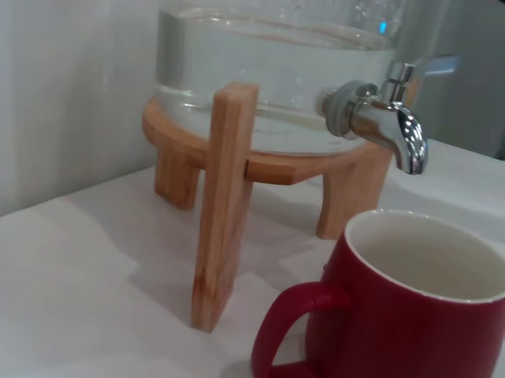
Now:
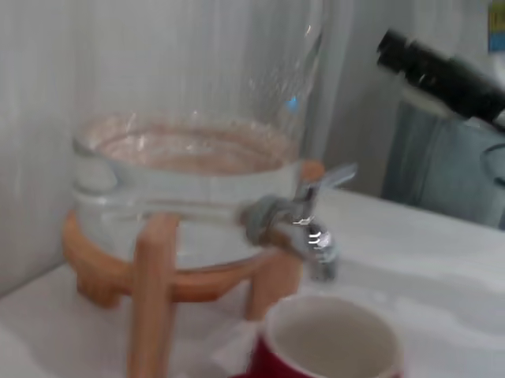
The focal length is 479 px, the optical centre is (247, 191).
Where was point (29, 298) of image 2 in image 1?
[112, 192]
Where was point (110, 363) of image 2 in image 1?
[181, 253]
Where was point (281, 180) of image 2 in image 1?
[373, 64]
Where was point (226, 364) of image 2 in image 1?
[294, 270]
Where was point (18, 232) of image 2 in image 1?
[106, 128]
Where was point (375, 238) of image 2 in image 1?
[468, 182]
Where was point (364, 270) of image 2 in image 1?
[453, 210]
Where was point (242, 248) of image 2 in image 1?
[321, 139]
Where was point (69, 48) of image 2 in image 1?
out of view
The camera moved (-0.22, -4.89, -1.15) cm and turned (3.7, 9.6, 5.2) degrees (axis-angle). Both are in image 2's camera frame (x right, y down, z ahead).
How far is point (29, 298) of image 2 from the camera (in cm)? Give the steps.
Match in image 1: (112, 192)
Lens distortion: small
Corrected for the turn = (112, 192) rotated by (-3.7, -9.6, -5.2) degrees = (22, 241)
Parallax in y = 241 - 298 = -57 px
Pixels from centre = 241 - 191 = 50 px
Depth = (focal length * move down - pixels from centre * move ahead) / parallax = (479 * (-4.89) - 50 * (-1.15)) / (-57) = (-2342.31 - (-57.5)) / (-57) = -2284.81 / (-57) = 40.1 cm
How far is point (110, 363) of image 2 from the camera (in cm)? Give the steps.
Match in image 1: (181, 253)
Lens distortion: small
Corrected for the turn = (181, 253) rotated by (-3.7, -9.6, -5.2) degrees = (103, 298)
Parallax in y = 298 - 363 = -65 px
Pixels from centre = 298 - 191 = 107 px
Depth = (focal length * move down - pixels from centre * move ahead) / parallax = (479 * (-4.89) - 107 * (-1.15)) / (-65) = (-2342.31 - (-123.05)) / (-65) = -2219.26 / (-65) = 34.1 cm
